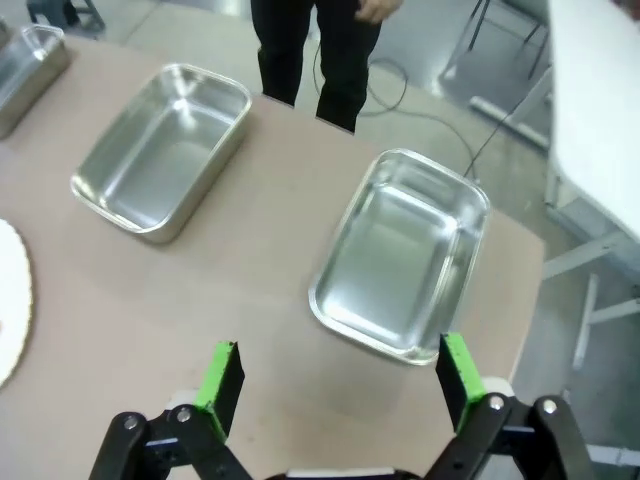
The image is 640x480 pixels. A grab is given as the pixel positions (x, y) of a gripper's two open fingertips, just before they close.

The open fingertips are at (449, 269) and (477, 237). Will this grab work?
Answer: No

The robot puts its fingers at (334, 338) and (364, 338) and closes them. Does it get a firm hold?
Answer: No

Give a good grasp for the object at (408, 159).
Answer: [[442, 241], [485, 264]]

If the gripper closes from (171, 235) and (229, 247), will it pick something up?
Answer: No

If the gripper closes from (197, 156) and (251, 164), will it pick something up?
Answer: Yes

